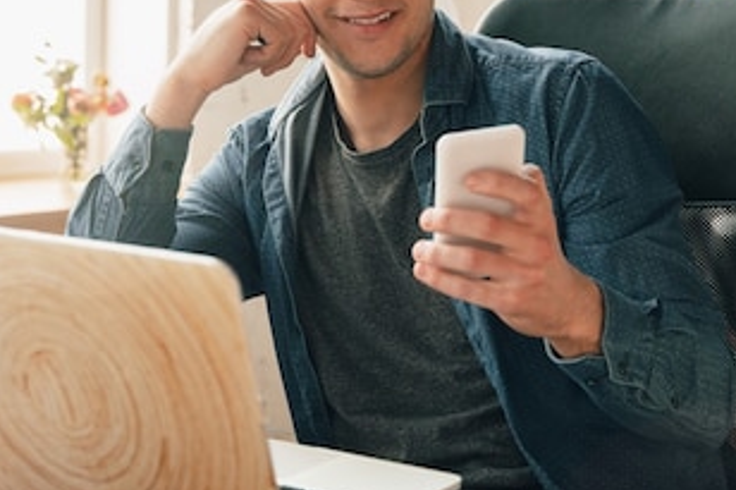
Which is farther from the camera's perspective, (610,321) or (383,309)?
(383,309)

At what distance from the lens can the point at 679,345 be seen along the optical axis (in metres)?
1.38

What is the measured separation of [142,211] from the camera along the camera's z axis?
5.57 feet

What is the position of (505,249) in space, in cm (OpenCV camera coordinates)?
(10, 0, 119)

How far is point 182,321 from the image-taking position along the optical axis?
98 cm

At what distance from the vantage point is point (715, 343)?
1.42 meters

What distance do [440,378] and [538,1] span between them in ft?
1.46

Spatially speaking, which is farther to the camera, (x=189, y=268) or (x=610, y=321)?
(x=610, y=321)

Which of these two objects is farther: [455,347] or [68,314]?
[455,347]

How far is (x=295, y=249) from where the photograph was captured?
165cm

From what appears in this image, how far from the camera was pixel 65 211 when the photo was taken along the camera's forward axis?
286 cm

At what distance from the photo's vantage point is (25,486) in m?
1.16

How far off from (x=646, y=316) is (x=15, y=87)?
82.2 inches

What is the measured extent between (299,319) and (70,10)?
5.78ft

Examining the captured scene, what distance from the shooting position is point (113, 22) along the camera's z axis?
3.24 m

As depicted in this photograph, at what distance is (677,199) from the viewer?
1502mm

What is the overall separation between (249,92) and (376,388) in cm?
161

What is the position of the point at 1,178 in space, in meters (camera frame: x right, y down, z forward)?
(-0.74, -0.14, 3.18)

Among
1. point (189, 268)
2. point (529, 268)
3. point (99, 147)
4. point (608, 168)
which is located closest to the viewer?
point (189, 268)

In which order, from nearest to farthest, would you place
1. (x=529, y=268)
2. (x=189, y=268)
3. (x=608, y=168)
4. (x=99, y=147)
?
(x=189, y=268), (x=529, y=268), (x=608, y=168), (x=99, y=147)

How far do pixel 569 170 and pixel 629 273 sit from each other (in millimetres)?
134

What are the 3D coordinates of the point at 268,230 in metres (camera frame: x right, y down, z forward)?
(-0.11, -0.02, 1.68)

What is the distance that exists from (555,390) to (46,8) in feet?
6.45
